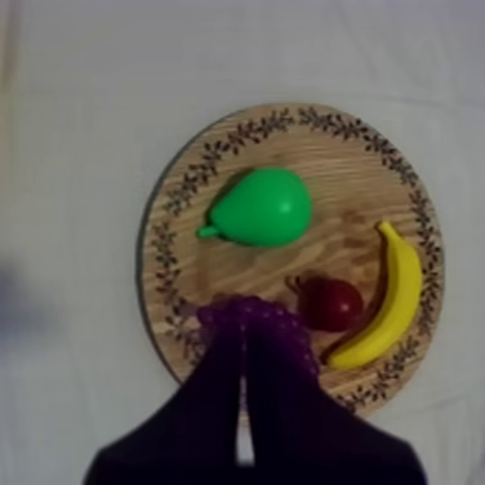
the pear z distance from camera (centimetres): 41.8
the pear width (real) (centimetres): 8.7
